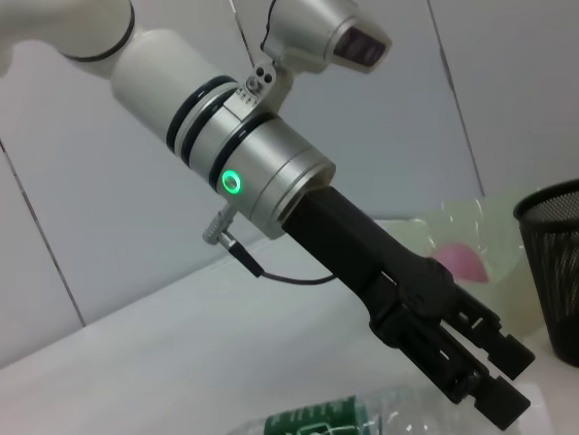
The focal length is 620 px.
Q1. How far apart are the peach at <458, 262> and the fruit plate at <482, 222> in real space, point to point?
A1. 12.9 centimeters

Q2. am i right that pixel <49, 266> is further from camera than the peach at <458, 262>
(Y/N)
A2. Y

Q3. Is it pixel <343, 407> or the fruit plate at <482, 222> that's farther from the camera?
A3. the fruit plate at <482, 222>

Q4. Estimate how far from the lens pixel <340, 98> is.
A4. 86.6 centimeters

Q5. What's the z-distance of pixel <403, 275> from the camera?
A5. 33.1 centimeters

